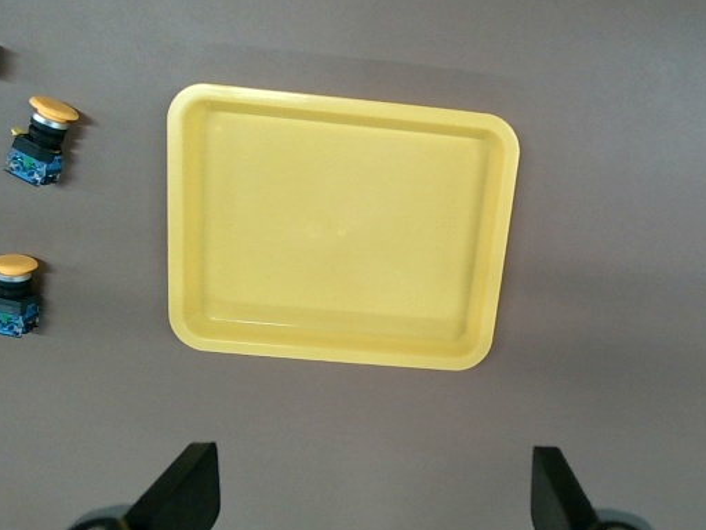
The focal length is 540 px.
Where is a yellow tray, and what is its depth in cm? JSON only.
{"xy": [179, 235], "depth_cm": 52.5}
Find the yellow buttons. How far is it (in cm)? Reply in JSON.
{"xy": [10, 293], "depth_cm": 52.8}
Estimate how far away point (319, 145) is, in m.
0.532
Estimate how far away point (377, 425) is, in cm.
60.6
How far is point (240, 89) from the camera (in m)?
0.491
